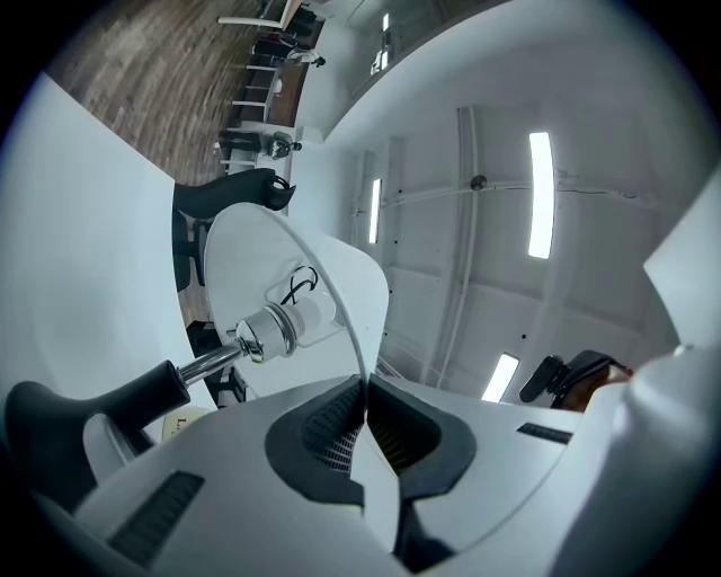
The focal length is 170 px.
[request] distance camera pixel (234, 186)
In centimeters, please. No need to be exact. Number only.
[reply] 58
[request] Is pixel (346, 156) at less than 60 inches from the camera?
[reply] No.
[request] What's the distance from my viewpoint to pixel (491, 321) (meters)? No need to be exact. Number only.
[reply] 2.08
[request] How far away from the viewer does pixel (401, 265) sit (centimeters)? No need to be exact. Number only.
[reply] 338
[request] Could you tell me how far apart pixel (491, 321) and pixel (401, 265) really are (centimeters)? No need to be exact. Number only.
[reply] 193
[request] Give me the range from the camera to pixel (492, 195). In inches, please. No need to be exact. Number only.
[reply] 74
